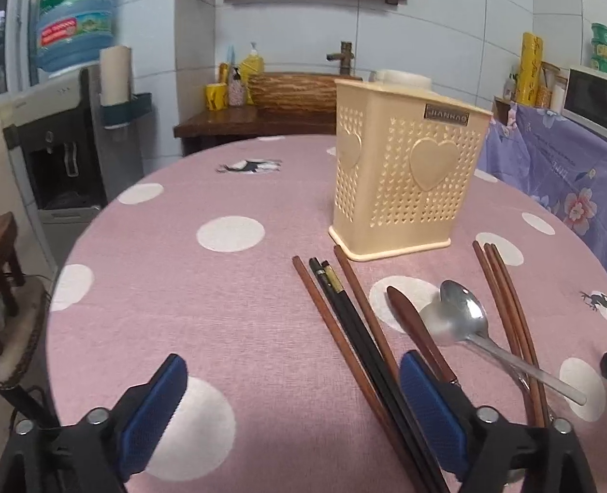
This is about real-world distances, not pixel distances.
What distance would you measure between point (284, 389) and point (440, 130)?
22.7 centimetres

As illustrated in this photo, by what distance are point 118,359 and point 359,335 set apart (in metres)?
0.17

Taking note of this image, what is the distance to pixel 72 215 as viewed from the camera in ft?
2.33

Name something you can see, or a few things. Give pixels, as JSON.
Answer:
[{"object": "water dispenser", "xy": [65, 109]}]

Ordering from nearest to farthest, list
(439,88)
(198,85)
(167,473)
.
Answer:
1. (167,473)
2. (198,85)
3. (439,88)

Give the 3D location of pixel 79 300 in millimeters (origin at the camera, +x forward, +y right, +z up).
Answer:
(208, -202, -44)

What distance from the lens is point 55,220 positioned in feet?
2.36

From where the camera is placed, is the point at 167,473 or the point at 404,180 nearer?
the point at 167,473

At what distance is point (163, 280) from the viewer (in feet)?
0.78

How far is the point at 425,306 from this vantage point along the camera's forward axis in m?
0.23

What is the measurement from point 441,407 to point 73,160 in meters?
0.95

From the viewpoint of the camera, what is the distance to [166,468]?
11.3 cm

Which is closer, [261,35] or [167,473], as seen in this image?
[167,473]

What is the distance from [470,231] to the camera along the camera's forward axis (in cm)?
34.2

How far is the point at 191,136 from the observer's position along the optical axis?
0.89m

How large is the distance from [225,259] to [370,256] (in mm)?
135

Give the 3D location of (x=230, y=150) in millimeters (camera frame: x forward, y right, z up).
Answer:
(548, -140, 189)

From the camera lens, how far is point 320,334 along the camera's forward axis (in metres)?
0.20
